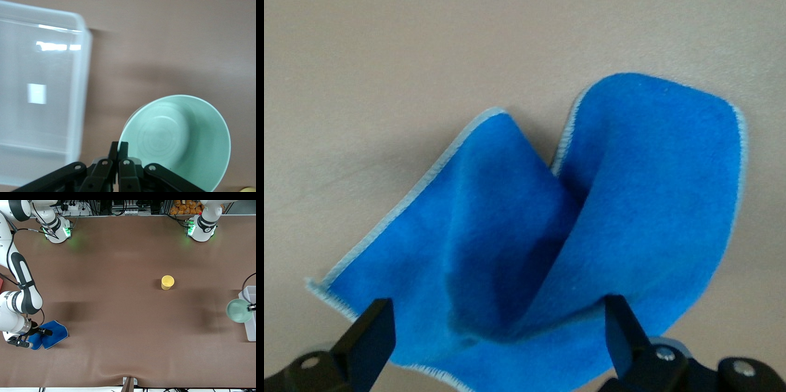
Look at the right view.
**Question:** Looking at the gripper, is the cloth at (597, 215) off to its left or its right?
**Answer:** My answer: right.

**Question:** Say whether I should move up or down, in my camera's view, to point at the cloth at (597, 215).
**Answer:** Go up.

